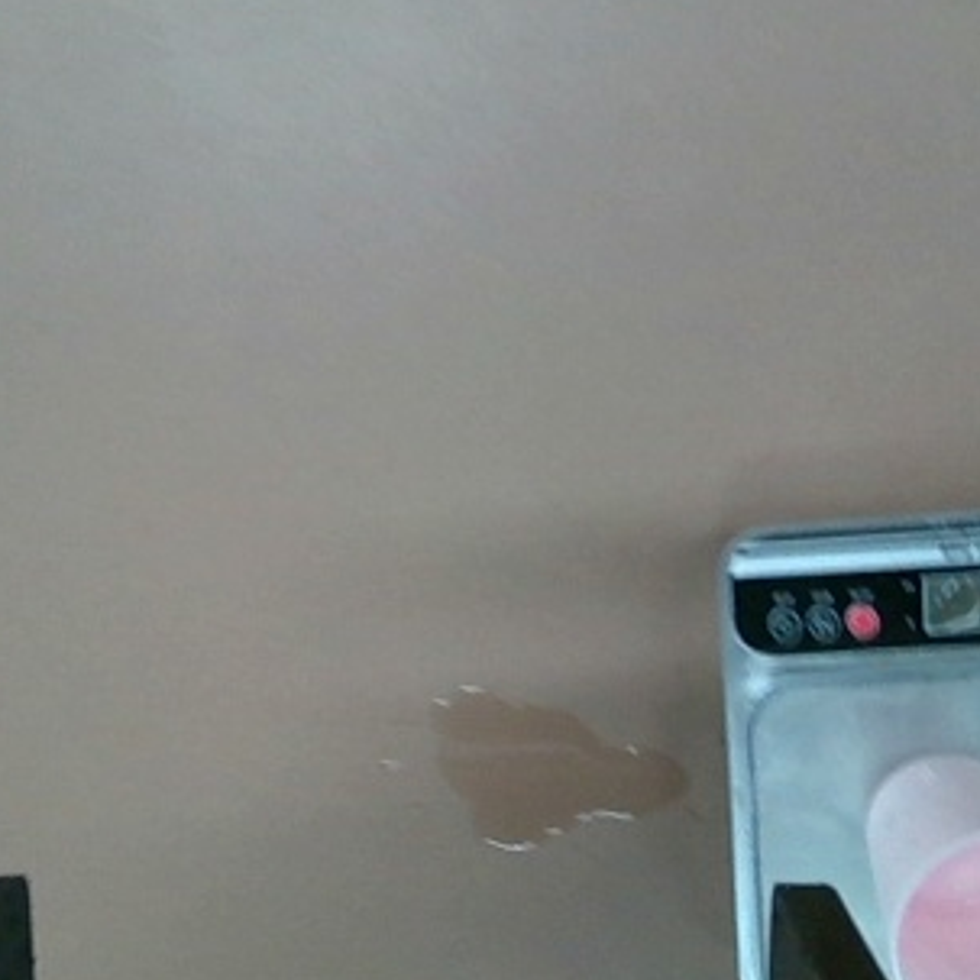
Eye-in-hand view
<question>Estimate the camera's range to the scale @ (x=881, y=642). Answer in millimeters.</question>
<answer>475 millimeters.</answer>
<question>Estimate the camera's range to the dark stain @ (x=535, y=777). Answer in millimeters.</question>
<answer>514 millimeters.</answer>
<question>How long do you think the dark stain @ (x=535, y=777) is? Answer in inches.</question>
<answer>3.5 inches.</answer>
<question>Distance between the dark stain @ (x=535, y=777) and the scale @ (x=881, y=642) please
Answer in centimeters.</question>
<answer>14.9 centimeters.</answer>
